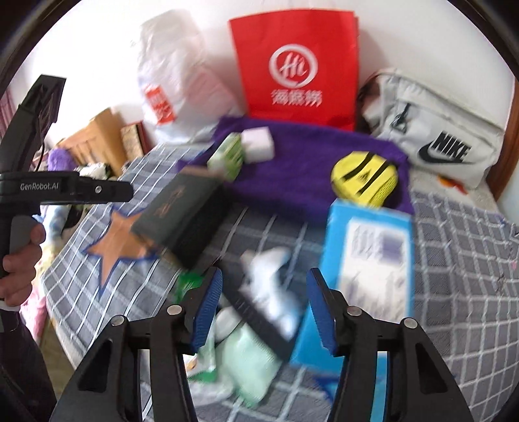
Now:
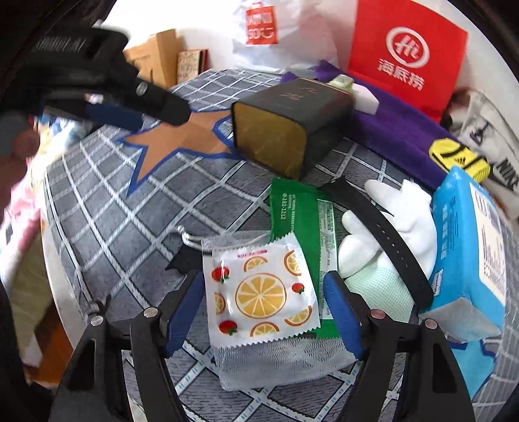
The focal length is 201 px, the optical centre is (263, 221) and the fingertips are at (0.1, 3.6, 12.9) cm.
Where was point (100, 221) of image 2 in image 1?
[88, 318]
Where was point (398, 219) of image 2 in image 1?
[257, 290]
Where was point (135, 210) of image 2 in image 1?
[105, 309]
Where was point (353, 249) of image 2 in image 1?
[220, 321]
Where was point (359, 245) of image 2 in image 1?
[224, 317]
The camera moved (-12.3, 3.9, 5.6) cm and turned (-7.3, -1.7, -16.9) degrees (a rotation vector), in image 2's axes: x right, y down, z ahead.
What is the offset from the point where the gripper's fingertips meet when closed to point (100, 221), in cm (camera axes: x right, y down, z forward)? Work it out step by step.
In image 1: (88, 318)
Lens distortion: too large to triangulate
Estimated depth ≈ 15.0 cm
Right of the camera ≈ -16.2 cm
Down from the camera ≈ 0.0 cm
Offset = (right, down, depth) − fingertips = (-16.2, 0.0, 15.0) − (0.1, 3.6, 12.9) = (-16.3, -3.6, 2.1) cm
Between the fingers? no
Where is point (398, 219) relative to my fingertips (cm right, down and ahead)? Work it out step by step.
In image 1: (257, 290)
Lens distortion: too large to triangulate
Estimated depth ≈ 13.1 cm
Right of the camera ≈ 10.5 cm
Down from the camera ≈ -0.1 cm
Offset = (right, down, depth) − fingertips = (10.5, -0.1, 13.1) − (0.1, 3.6, 12.9) = (10.4, -3.7, 0.2) cm
Between the fingers? no
